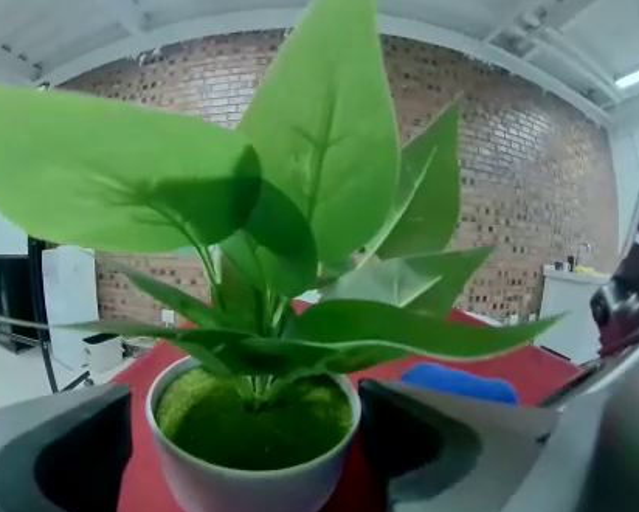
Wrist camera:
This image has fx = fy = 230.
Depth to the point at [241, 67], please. ~146.6 centimeters
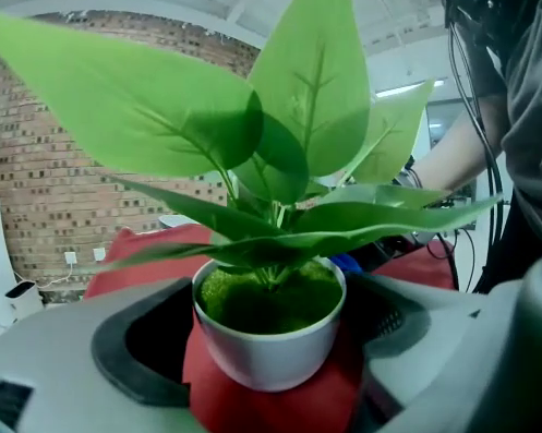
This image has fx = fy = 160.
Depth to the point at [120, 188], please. ~102.7 centimeters
